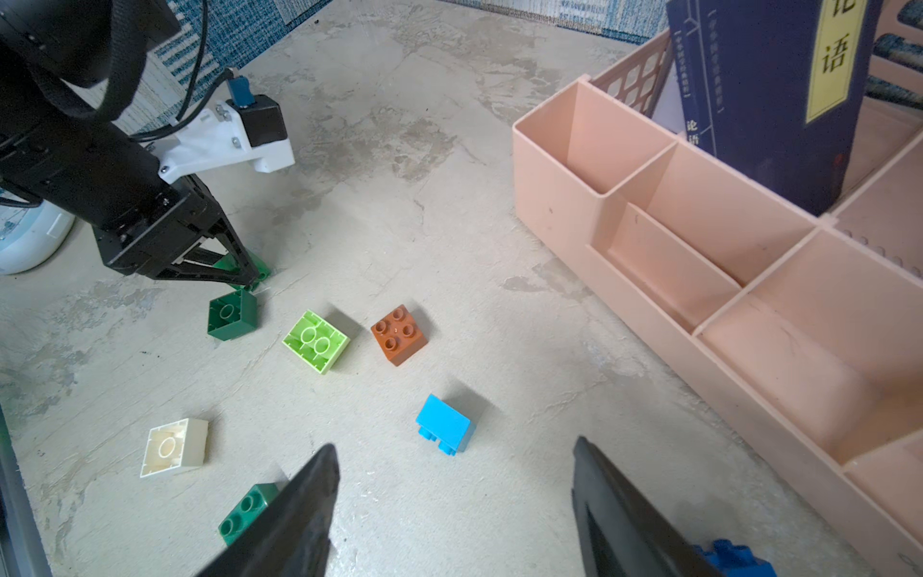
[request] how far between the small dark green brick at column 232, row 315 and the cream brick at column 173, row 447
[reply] around 10.0 cm
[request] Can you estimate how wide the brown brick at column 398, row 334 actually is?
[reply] around 3.2 cm
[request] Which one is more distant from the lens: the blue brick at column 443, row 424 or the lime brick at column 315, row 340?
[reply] the lime brick
